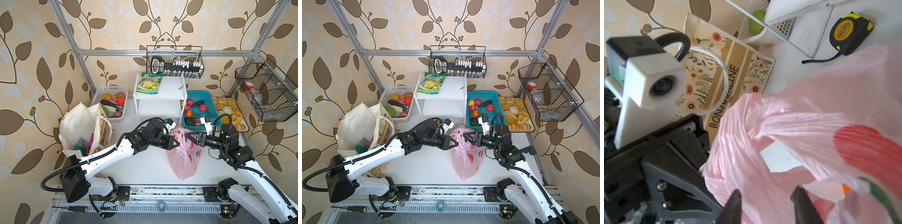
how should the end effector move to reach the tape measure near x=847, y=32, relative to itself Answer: right 161 millimetres; up 49 millimetres; forward 296 millimetres
